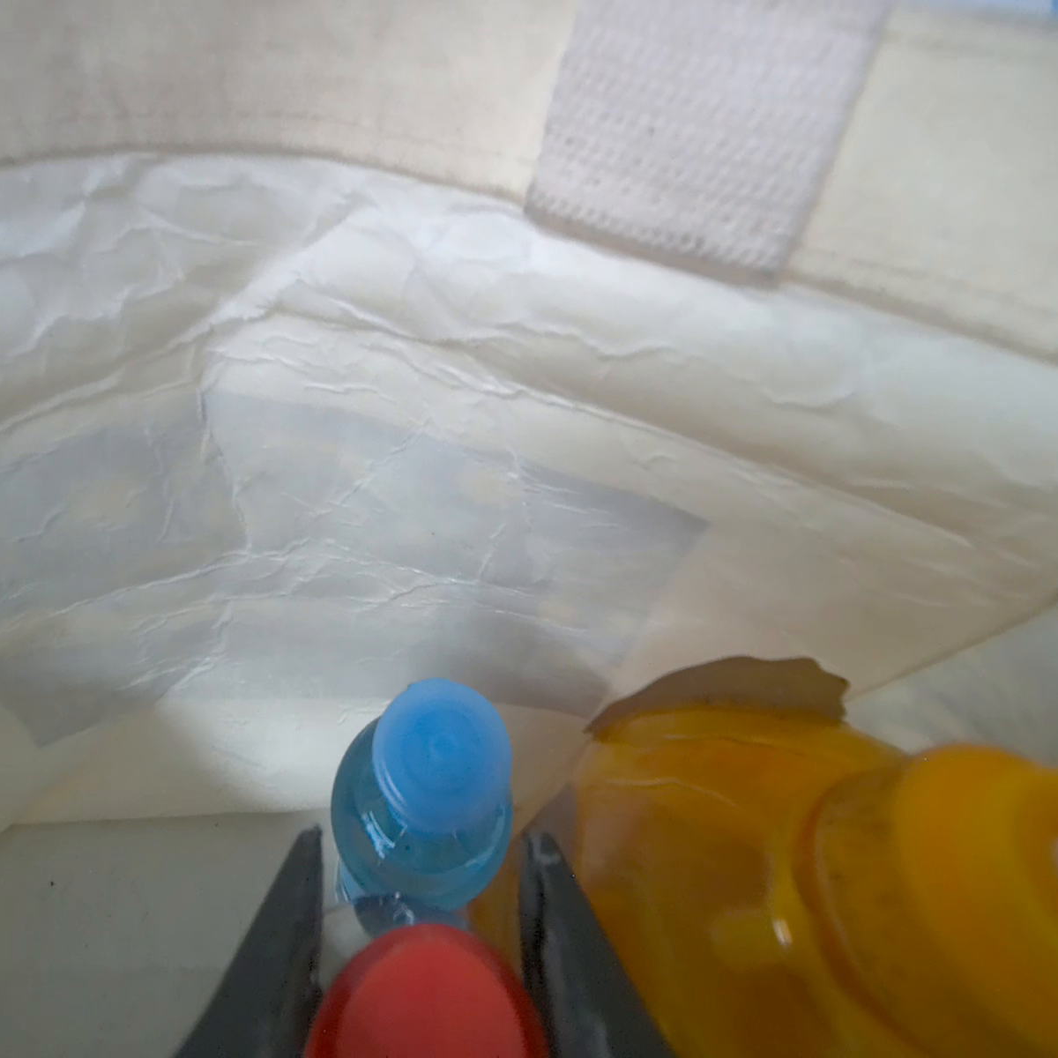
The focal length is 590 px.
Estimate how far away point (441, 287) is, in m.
0.114
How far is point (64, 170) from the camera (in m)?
0.099
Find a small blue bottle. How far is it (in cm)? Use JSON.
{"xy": [421, 795], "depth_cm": 12.9}
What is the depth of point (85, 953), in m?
0.235
